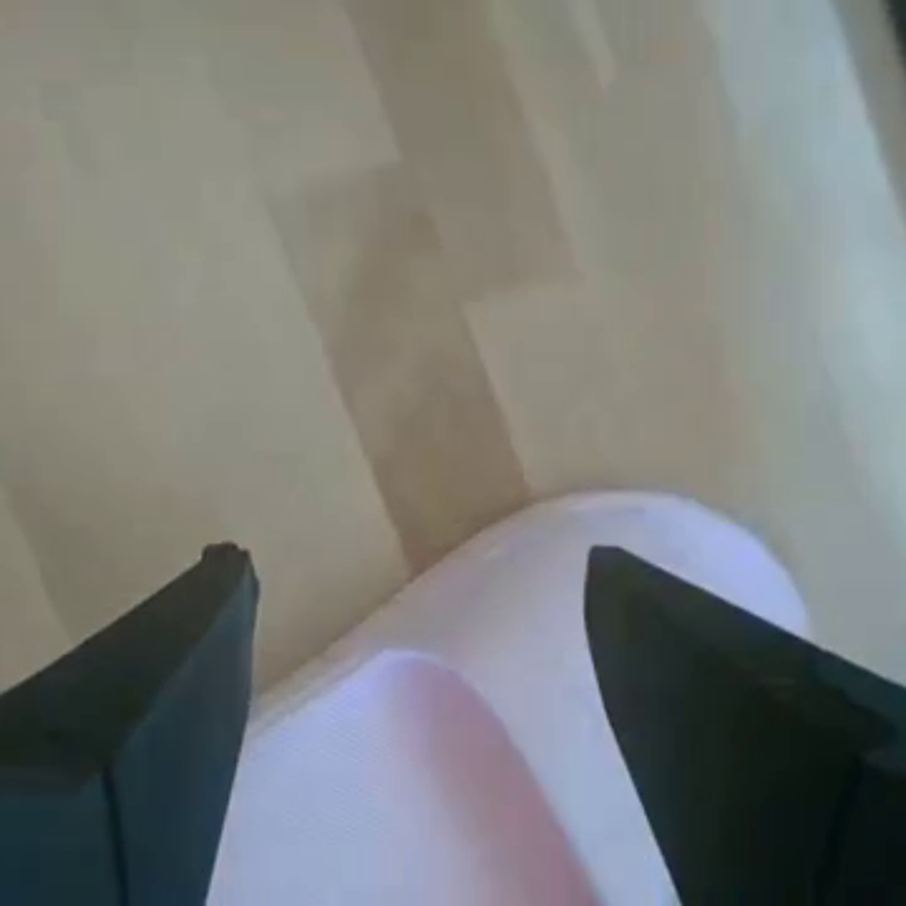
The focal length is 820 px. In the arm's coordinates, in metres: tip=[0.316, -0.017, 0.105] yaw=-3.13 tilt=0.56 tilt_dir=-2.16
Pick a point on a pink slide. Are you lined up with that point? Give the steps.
Pink slide: at (431, 788)
Where the gripper would land: (250, 556)
Offset right in the picture ≈ 0.055 m
Offset up in the picture ≈ -0.071 m
Picture right, in the arm's axes = (cos(yaw), sin(yaw)) = (cos(-3.13), sin(-3.13)) = (-1.000, -0.012)
Picture up, in the arm's axes = (-sin(yaw), cos(yaw)) = (0.012, -1.000)
Move = offset right × picture right + offset up × picture up = 0.055 × (-1.000, -0.012) + (-0.071) × (0.012, -1.000) = (-0.056, 0.070) m
New position = tip + move = (0.316, -0.017) + (-0.056, 0.070) = (0.260, 0.053) m
Length of the move = √((-0.056)² + 0.070²) = 0.090 m
Lined up (within 0.02 m)? 0.090 ≥ 0.02, so no
